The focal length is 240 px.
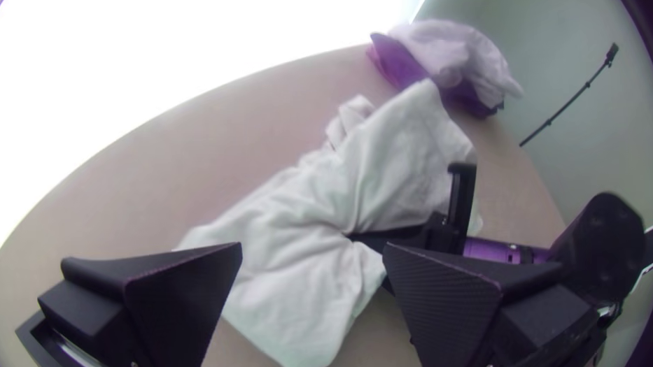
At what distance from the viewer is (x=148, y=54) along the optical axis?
30.0 centimetres

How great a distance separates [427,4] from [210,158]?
94.7 centimetres

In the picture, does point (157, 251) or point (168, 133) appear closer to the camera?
point (157, 251)

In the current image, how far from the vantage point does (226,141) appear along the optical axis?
23.8 centimetres

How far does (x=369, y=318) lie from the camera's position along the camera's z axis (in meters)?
0.195

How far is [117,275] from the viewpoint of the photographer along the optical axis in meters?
0.037

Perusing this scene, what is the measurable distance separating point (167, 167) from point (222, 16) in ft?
1.158

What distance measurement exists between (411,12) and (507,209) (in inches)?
30.34

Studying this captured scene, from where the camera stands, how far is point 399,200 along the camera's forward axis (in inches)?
8.27

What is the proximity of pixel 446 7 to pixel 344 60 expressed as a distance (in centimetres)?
77.7

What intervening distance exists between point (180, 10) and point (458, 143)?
1.560 ft

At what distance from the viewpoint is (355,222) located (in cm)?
21.2

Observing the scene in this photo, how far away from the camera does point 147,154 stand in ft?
0.666

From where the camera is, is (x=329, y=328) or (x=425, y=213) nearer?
(x=329, y=328)

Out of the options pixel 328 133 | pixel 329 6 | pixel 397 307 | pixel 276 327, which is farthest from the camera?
pixel 329 6

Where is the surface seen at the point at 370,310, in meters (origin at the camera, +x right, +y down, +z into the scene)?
(0.042, 0.117, 0.199)

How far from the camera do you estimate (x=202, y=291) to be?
6.9cm

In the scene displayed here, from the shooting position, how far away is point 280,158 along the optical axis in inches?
9.69

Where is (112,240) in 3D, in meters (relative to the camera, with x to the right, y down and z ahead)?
(-0.199, 0.053, 0.154)

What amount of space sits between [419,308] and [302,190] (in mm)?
154

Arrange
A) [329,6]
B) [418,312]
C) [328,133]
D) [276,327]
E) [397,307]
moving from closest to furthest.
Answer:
[418,312]
[276,327]
[397,307]
[328,133]
[329,6]

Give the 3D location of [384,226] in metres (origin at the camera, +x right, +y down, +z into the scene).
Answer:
(0.054, 0.040, 0.215)

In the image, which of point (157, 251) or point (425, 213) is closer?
point (157, 251)
